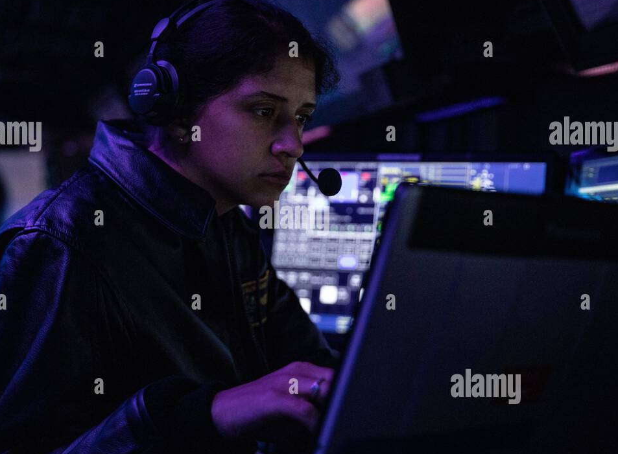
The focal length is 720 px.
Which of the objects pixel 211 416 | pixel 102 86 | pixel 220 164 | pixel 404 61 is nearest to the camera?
pixel 211 416

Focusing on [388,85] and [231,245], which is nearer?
[231,245]

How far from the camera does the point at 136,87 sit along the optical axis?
3.77 feet

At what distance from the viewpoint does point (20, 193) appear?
7.27m

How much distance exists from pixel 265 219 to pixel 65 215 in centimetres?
88

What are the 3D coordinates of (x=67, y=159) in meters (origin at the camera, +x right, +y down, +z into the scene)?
(-1.27, -0.35, 3.78)

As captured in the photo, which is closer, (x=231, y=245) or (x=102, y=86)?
(x=231, y=245)

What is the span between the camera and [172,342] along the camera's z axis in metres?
1.03

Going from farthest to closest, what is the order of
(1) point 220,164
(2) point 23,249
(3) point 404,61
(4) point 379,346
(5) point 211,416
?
(3) point 404,61 > (1) point 220,164 > (2) point 23,249 > (5) point 211,416 > (4) point 379,346

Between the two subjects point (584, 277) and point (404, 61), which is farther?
point (404, 61)

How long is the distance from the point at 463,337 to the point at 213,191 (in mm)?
693

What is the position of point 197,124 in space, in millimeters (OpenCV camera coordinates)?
(-183, -169, 1180)

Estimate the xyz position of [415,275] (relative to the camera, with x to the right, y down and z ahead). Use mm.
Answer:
(83, 38, 558)

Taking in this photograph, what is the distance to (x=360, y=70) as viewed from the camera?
2.29m

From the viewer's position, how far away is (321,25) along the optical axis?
7.72ft

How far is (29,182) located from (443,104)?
20.7ft

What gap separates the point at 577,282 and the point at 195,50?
777mm

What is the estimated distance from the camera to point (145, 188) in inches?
43.0

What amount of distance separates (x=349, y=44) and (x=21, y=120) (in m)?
3.75

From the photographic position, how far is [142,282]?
101 centimetres

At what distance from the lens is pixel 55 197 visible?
1026mm

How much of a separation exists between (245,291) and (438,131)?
976mm

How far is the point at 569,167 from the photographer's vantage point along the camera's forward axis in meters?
1.41
